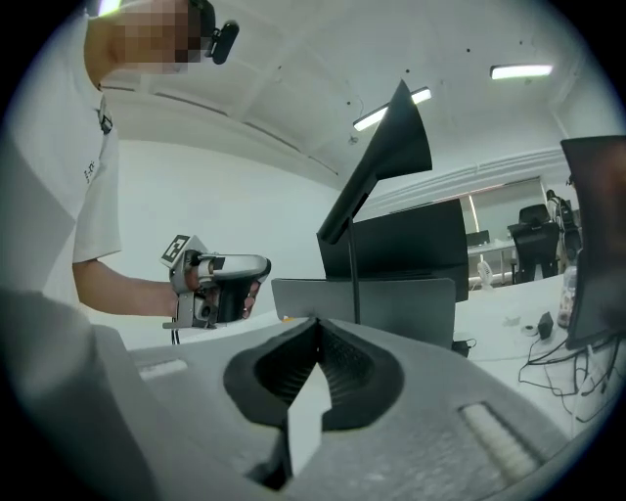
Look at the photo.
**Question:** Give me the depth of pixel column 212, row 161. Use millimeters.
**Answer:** Estimated at 1408 mm.

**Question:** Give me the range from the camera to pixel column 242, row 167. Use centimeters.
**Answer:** It's about 169.5 cm away.

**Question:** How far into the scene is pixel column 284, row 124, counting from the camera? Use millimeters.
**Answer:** Its depth is about 2257 mm.

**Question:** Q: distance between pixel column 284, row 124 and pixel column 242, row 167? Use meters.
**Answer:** The distance is about 1.415 m.

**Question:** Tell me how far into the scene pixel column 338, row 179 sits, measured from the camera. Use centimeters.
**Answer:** Pixel column 338, row 179 sits about 382.3 cm away.

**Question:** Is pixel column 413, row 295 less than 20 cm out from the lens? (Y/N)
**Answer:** N

